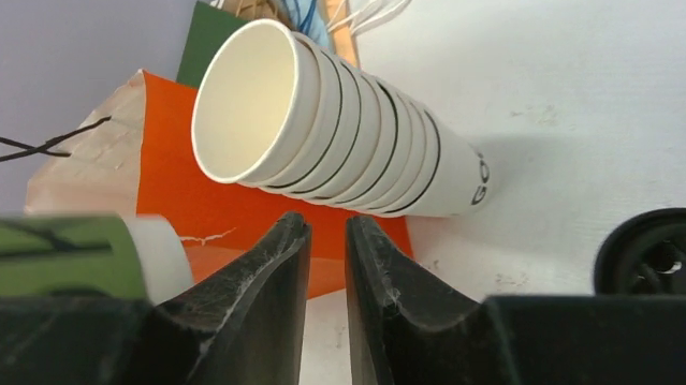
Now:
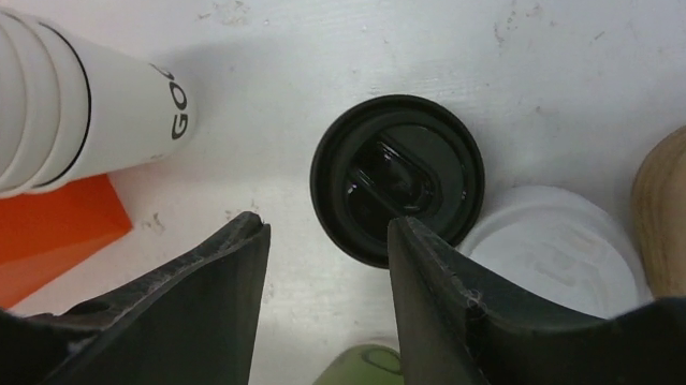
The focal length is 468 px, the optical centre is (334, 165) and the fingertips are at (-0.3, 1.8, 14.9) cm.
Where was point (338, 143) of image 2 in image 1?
[630, 238]
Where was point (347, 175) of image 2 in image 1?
[634, 267]
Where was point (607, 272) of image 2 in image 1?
out of view
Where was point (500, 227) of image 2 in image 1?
out of view
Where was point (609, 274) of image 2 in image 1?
out of view
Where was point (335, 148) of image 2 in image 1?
[626, 241]
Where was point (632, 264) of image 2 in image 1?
out of view
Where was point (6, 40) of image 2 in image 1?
[409, 119]
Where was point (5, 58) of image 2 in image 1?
[407, 129]
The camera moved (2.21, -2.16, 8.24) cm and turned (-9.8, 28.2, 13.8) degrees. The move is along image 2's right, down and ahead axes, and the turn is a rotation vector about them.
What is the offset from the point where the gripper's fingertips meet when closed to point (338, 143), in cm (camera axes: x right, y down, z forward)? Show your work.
Match in image 1: (630, 238)
Lens distortion: small, but the point shifts too little to triangulate reliably
Depth ≈ 22.9 cm
Right of the camera = (x - centre x) × depth / focal length = (338 - 334) × 22.9 / 468 = 0.2 cm
Down from the camera = (y - centre y) × depth / focal length = (143 - 165) × 22.9 / 468 = -1.1 cm
Offset = (right, down, depth) - fingertips = (0.2, -1.1, 22.9) - (-0.3, 1.8, 14.9) = (0.5, -2.9, 8.0) cm
Between the fingers? no
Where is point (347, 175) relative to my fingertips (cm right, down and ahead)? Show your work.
Match in image 1: (634, 267)
Lens distortion: small
Corrected for the turn = (634, 267) rotated by (9.8, -28.2, -13.8) degrees = (374, 139)
Shift in y = 139 - 175 = -36 px
Pixels from centre = 139 - 165 = -26 px
Depth = (focal length × move down - pixels from centre × move ahead) / shift = (468 × (-2.16) - (-26) × 8.24) / (-36) = (-1010.88 - (-214.24)) / (-36) = -796.64 / (-36) = 22.1 cm
Right of the camera = (x - centre x) × depth / focal length = (347 - 334) × 22.1 / 468 = 0.6 cm
Down from the camera = (y - centre y) × depth / focal length = (175 - 165) × 22.1 / 468 = 0.5 cm
Offset = (right, down, depth) - fingertips = (0.6, 0.5, 22.1) - (-0.3, 1.8, 14.9) = (0.9, -1.3, 7.2) cm
Between the fingers? no
